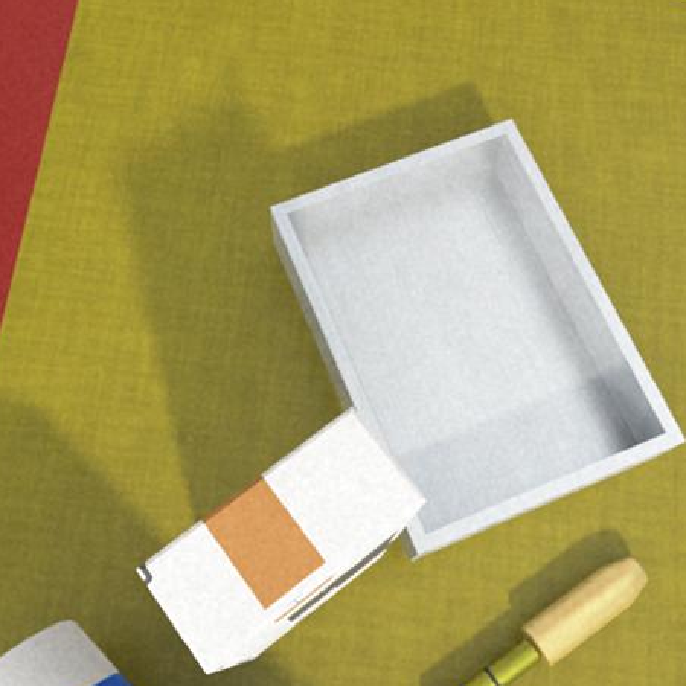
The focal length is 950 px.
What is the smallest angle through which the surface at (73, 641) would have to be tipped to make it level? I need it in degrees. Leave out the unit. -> 79
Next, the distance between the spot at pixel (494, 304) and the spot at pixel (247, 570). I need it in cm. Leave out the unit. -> 14.2
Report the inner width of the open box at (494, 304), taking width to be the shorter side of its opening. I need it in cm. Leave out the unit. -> 6.4
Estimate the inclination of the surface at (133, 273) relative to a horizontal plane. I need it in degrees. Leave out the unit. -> 0
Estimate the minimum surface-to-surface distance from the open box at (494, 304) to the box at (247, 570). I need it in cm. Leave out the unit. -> 0.6
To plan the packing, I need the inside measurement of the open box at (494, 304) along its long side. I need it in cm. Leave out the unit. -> 8.8
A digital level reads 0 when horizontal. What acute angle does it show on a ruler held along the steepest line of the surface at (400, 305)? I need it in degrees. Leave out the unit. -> 0
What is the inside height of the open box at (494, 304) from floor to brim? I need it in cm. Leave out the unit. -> 2.0
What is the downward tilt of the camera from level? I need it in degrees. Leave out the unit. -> 73
